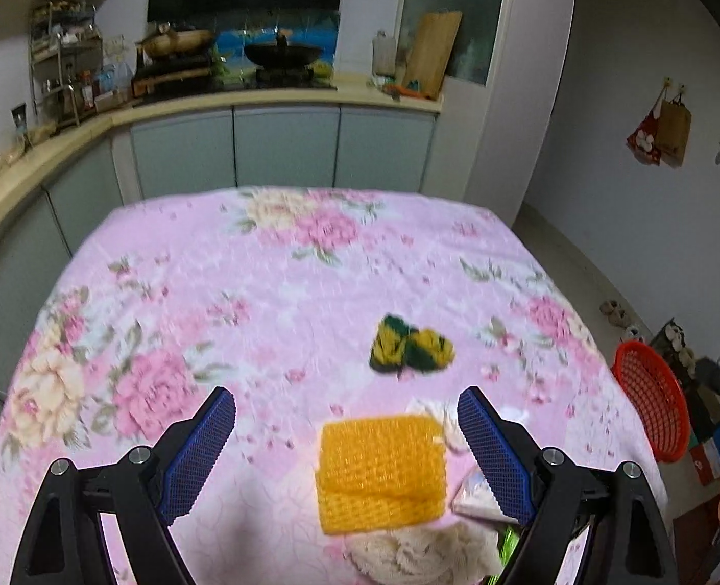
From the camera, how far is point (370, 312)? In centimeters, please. Approximately 29.4 centimeters.
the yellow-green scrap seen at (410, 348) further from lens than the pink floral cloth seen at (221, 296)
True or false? False
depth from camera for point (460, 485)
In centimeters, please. 18.1 centimeters, roughly.
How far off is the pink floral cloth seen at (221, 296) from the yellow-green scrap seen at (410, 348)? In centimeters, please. Somewhere around 18.1 centimeters.
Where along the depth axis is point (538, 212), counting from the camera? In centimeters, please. Somewhere near 217.0 centimeters.
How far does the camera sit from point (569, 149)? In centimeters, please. 173.2 centimeters.
